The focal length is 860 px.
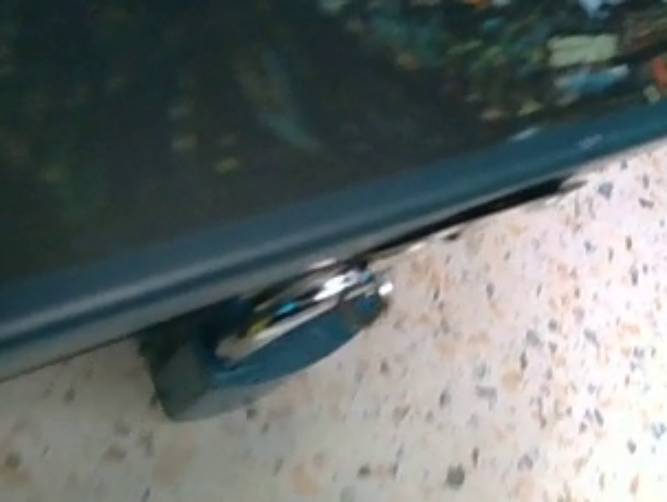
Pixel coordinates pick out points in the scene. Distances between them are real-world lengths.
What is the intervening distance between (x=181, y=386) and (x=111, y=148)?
65mm

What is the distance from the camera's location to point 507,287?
15.6 centimetres

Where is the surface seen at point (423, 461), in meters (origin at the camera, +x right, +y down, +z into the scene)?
(0.014, 0.033, 0.138)

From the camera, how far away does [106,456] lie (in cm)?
11.4

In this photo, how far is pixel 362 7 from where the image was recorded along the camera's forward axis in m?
0.059

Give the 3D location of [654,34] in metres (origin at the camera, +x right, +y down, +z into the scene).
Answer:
(0.029, -0.019, 0.074)

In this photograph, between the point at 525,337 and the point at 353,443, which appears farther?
the point at 525,337

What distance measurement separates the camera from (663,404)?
0.554 ft

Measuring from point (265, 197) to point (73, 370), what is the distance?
7.1 cm

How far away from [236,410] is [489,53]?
76 mm

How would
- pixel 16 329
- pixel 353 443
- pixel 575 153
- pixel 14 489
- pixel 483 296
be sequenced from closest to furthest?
pixel 16 329
pixel 575 153
pixel 14 489
pixel 353 443
pixel 483 296

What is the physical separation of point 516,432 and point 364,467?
0.102 ft

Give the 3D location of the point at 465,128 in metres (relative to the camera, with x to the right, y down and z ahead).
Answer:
(0.010, -0.009, 0.061)

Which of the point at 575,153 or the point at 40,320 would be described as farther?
the point at 575,153

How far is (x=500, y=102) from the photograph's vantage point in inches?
2.49

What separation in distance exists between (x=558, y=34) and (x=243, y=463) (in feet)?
0.259

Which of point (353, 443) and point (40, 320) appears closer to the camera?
point (40, 320)

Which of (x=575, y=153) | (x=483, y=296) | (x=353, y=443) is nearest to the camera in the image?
(x=575, y=153)

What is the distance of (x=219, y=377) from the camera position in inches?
3.89

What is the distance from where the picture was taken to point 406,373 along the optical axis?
140mm

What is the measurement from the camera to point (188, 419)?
118mm

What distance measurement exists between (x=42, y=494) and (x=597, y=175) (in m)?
0.122

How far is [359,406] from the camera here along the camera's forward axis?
135 mm
